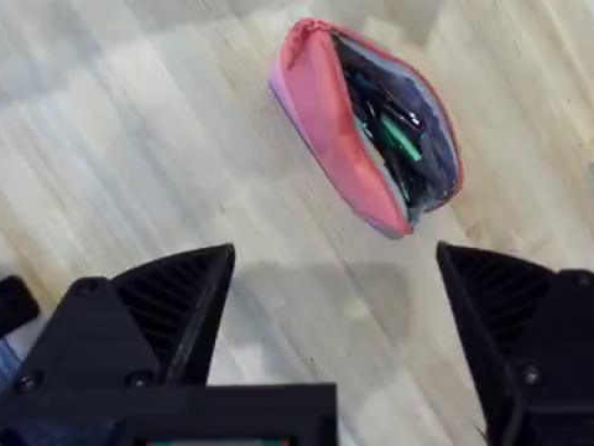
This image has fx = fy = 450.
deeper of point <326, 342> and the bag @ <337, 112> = point <326, 342>
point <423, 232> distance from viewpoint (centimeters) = 49.1
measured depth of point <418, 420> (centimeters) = 48.8
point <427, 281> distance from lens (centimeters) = 49.0
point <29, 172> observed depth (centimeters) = 46.4
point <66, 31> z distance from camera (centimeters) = 46.8
